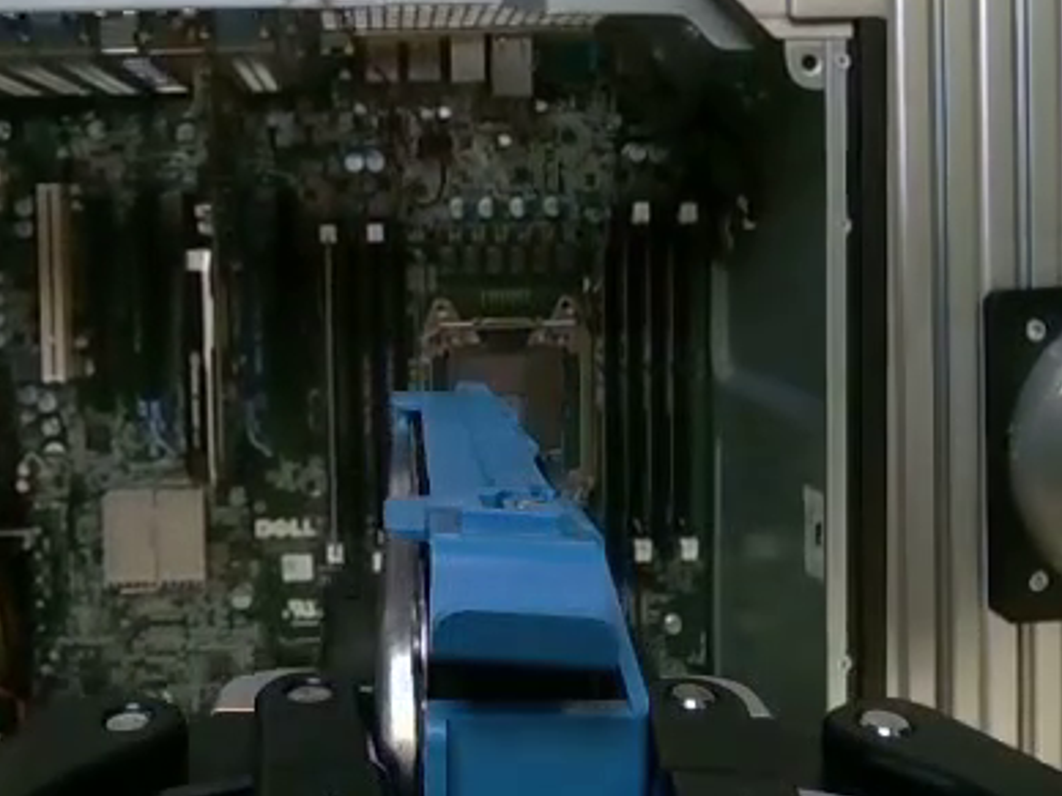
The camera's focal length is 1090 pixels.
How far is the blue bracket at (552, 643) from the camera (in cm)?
11.4
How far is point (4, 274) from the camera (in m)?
0.484
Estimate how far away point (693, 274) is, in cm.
49.1
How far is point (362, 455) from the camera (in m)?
0.492
